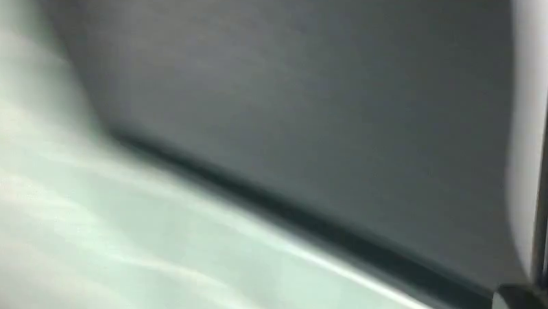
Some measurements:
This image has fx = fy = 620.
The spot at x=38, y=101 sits 32.3 cm from the camera.
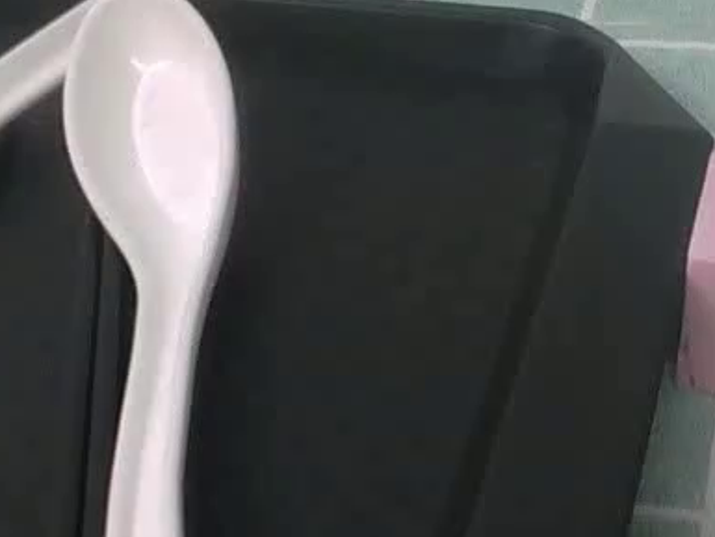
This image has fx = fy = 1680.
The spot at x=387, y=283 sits 34.8 cm from the camera.
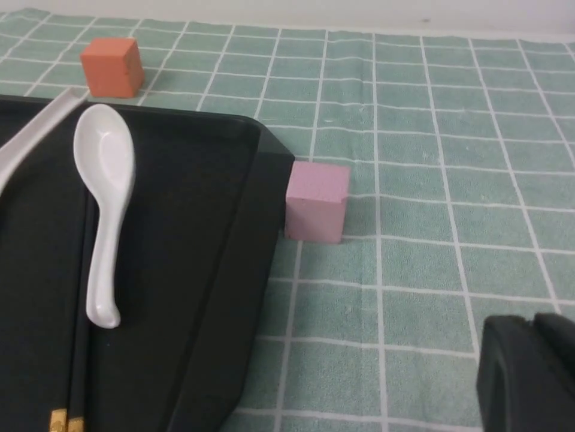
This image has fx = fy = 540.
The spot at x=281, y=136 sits 40.1 cm from the camera.
